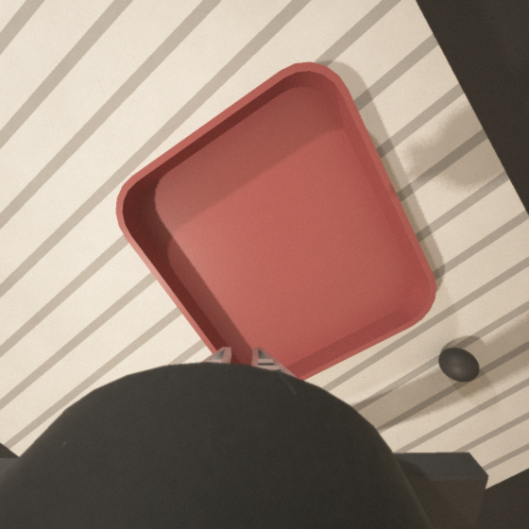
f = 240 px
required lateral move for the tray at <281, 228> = right
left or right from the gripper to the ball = right
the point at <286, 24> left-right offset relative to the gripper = right 3.5 cm
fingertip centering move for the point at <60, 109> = left 21.7 cm; up 17.0 cm
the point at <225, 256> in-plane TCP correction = left 3.8 cm; up 0.1 cm
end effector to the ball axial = 16.5 cm
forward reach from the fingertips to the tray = 20.1 cm
